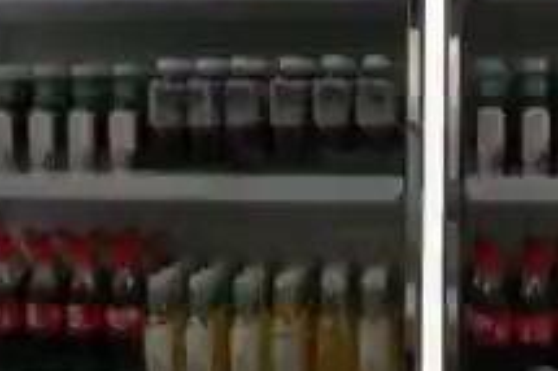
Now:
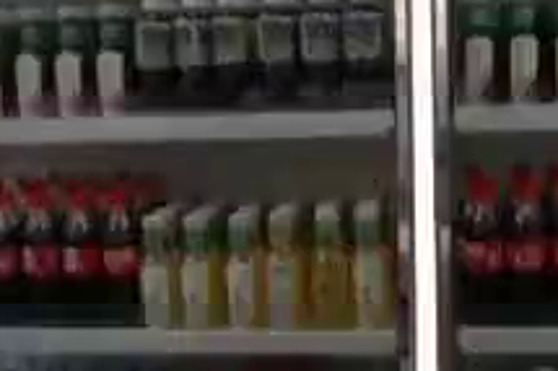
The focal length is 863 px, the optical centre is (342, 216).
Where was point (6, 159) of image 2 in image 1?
[14, 213]
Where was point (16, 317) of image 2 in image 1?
out of view
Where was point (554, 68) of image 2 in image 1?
out of view
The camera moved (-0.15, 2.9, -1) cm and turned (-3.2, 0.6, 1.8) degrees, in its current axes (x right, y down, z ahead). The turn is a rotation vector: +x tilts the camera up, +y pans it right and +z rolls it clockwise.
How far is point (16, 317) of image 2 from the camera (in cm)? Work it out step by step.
Same point in image 1: out of view, so can't triangulate
Depth by eye ~ 149.3 cm
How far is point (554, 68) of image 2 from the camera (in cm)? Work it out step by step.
Same point in image 1: out of view, so can't triangulate
Depth by eye ~ 139.9 cm
